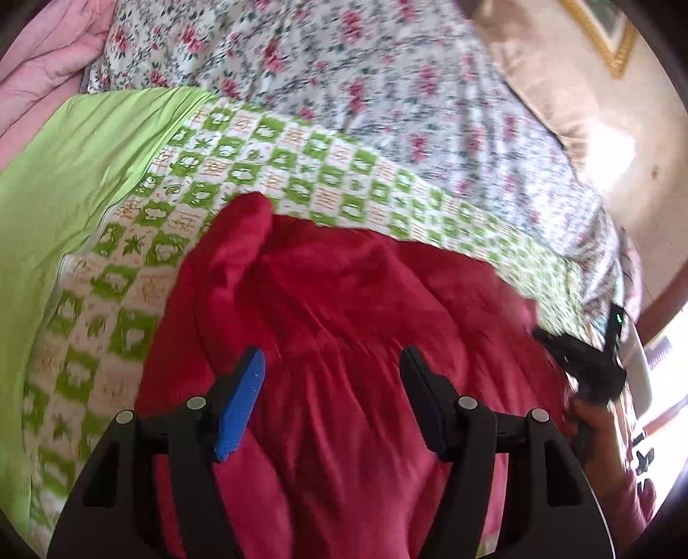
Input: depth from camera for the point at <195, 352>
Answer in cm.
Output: 11.8 cm
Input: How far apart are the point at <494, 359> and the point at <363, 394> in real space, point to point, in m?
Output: 0.123 m
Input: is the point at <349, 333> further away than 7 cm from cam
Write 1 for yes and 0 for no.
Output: 1
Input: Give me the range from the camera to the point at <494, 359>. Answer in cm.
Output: 17.8 cm
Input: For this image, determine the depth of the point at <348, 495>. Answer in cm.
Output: 9.9 cm
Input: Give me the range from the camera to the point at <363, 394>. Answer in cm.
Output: 13.2 cm
